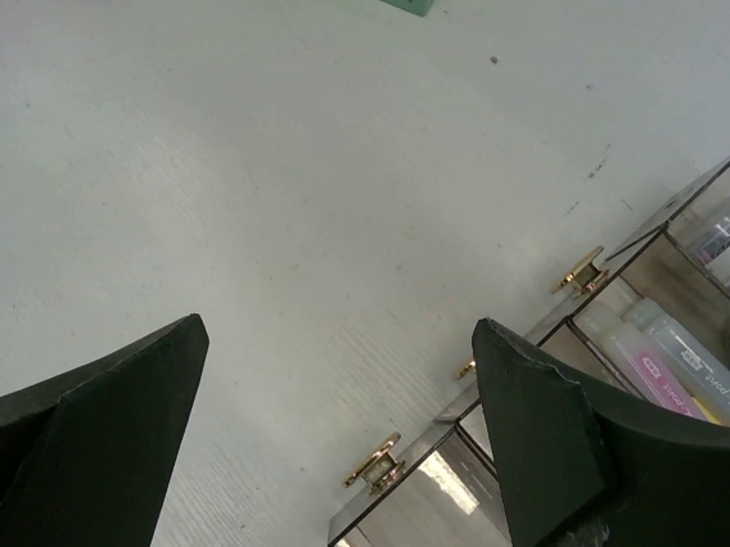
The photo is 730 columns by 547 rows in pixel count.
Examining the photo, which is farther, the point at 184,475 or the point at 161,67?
the point at 161,67

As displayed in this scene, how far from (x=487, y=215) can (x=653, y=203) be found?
11.9 centimetres

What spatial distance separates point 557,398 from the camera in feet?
0.300

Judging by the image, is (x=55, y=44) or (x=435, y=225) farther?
(x=55, y=44)

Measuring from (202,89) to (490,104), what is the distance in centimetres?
20.8

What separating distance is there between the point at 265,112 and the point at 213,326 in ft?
0.509

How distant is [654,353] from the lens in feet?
0.938

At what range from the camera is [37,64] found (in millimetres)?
356

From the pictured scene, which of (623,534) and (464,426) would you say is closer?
(623,534)

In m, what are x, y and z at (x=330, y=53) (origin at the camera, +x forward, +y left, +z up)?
(0.371, 0.025, 0.163)

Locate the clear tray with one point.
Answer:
(668, 344)

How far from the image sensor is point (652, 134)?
366mm

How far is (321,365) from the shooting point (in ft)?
1.003

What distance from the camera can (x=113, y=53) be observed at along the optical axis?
362mm

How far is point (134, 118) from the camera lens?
347 mm

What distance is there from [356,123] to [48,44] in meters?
0.234

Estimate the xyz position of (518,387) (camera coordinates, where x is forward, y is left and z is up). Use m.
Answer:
(0.112, -0.034, -0.025)

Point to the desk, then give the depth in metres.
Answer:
(206, 152), 0.343 metres

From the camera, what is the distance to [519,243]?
0.336 m
